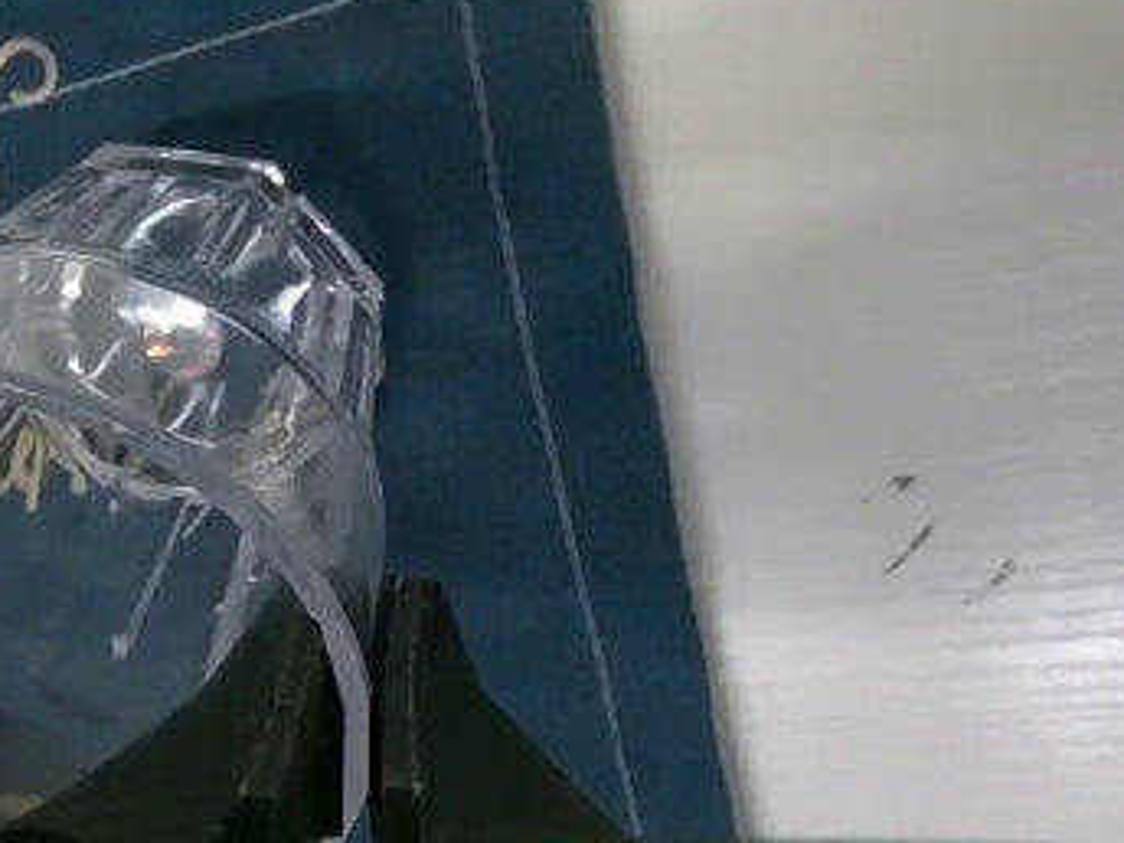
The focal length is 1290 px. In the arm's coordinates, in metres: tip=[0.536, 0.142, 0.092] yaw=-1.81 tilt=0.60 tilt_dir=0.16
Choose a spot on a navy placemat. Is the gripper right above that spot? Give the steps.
Navy placemat: at (374, 27)
Spot straight below the gripper: (486, 431)
Offset right in the image ≈ -0.018 m
Offset up in the image ≈ 0.064 m
Image right, in the arm's axes = (cos(yaw), sin(yaw)) = (cos(-1.81), sin(-1.81)) = (-0.237, -0.972)
Image up, in the arm's axes = (-sin(yaw), cos(yaw)) = (0.972, -0.237)
Move = offset right * image right + offset up * image up = -0.018 * (-0.237, -0.972) + 0.064 * (0.972, -0.237) = (0.066, 0.002) m
Target = tip + move = (0.536, 0.142) + (0.066, 0.002) = (0.602, 0.144) m
Length of the move = sqrt(0.066^2 + 0.002^2) = 0.066 m
Lined up (within 0.02 m)? 0.066 >= 0.02, so no
